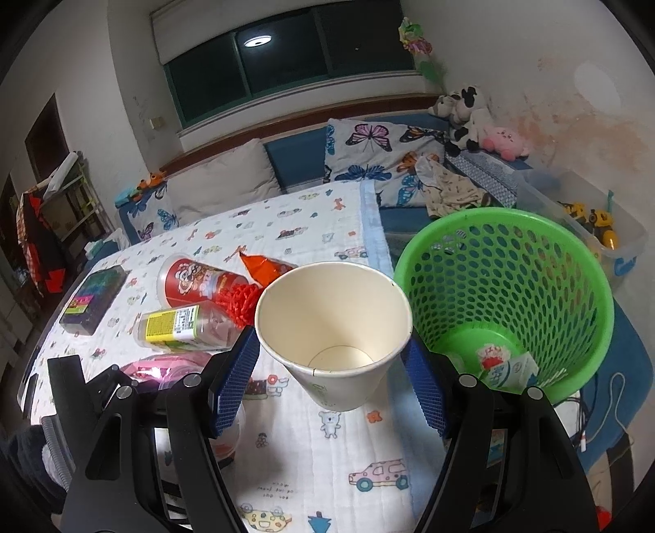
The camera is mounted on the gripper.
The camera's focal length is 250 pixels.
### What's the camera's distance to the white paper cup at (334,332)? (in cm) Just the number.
15.4

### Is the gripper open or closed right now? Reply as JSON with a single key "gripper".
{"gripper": "open"}

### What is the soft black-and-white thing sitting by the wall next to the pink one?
A stuffed toy animal

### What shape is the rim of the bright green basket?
The rim of the green basket is round.

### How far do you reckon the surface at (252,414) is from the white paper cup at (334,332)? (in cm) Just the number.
13.9

